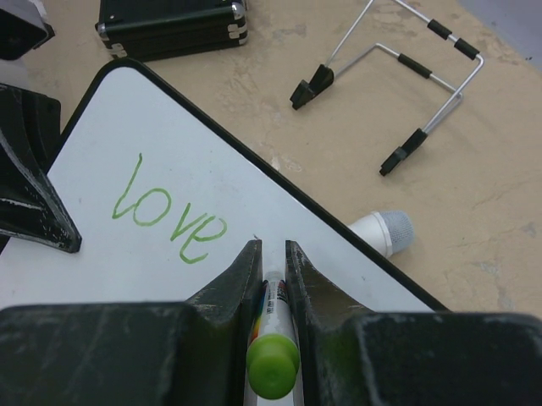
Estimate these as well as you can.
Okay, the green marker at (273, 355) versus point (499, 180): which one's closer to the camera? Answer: Should be the green marker at (273, 355).
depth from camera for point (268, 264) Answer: Looks like 20.4 centimeters.
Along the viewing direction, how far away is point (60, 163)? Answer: Estimated at 23.1 centimeters.
